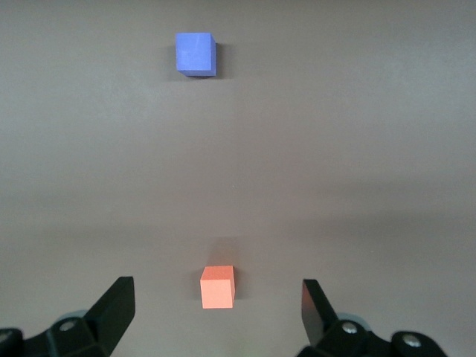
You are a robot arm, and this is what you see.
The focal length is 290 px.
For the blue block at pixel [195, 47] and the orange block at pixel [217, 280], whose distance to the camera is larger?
the orange block
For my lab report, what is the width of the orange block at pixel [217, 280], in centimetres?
6.7 cm
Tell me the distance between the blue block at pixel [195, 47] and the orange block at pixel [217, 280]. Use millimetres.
433 mm
